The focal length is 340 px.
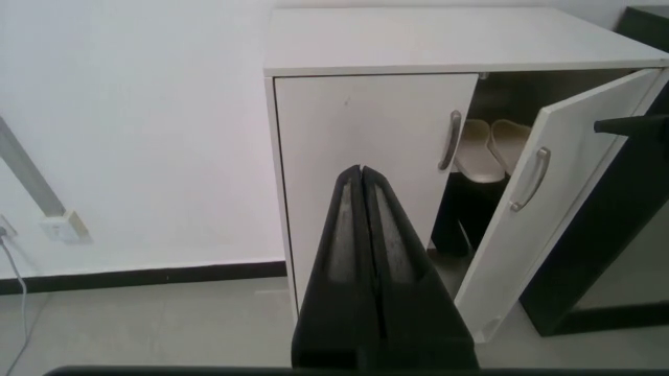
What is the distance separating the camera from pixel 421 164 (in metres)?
0.47

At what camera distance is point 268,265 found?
1.01 m

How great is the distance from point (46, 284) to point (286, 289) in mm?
683

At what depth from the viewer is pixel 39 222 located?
0.81m

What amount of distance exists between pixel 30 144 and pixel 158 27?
389 mm

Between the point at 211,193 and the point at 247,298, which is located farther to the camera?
the point at 247,298

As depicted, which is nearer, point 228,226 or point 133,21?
point 133,21

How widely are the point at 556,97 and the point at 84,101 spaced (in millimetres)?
874

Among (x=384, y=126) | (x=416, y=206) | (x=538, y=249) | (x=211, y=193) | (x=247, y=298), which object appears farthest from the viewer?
(x=247, y=298)

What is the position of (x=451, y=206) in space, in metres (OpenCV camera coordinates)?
(0.271, 0.030, 0.778)

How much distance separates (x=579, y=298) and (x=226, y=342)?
2.840 ft

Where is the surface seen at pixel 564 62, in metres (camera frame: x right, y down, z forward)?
(0.277, -0.156, 0.404)

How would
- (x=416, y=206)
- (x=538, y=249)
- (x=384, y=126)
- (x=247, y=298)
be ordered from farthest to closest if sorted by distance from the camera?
1. (x=247, y=298)
2. (x=538, y=249)
3. (x=416, y=206)
4. (x=384, y=126)

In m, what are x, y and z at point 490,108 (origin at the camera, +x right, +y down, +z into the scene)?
(0.343, -0.184, 0.737)

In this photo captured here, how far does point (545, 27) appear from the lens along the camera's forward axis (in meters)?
0.51

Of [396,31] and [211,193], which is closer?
[396,31]

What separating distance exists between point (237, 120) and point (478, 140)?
468 millimetres

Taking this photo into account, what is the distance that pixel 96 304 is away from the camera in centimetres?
97.5

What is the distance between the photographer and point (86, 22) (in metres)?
0.57

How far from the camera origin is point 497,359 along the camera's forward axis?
2.945 feet

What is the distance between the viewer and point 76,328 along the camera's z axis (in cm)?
93.2

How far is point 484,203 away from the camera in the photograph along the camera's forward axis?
76.8 centimetres

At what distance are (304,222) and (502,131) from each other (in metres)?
0.39
